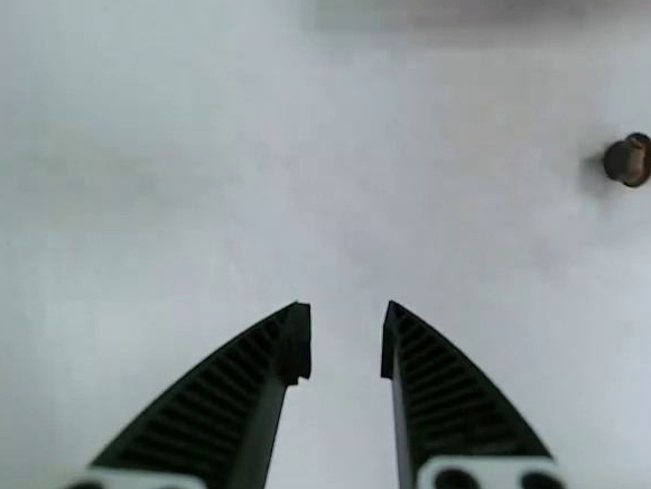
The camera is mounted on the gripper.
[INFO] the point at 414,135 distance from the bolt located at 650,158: 9 cm
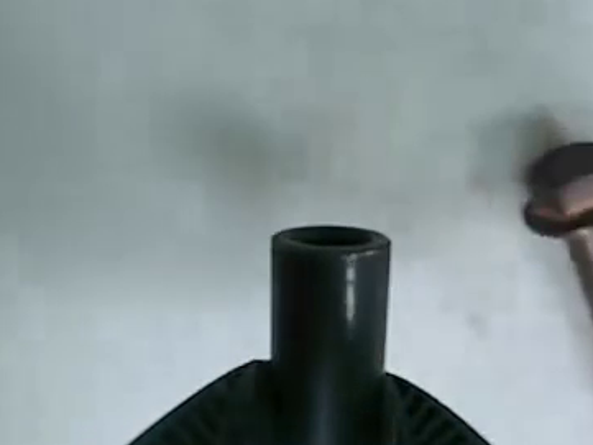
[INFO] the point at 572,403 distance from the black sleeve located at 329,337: 7 cm
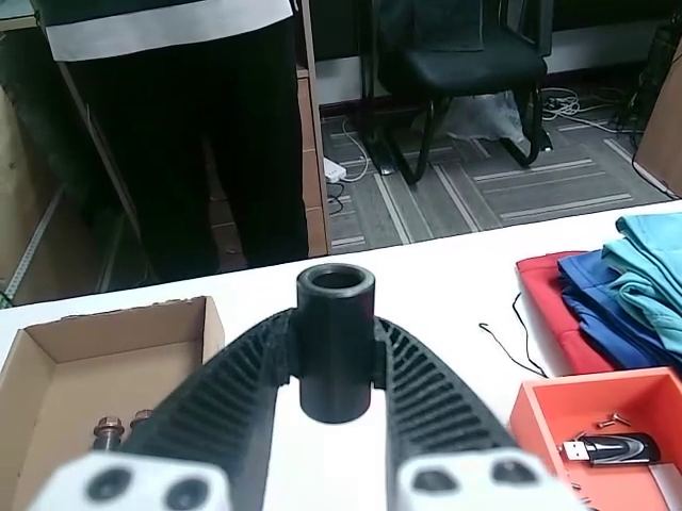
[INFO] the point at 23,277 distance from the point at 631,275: 129 cm
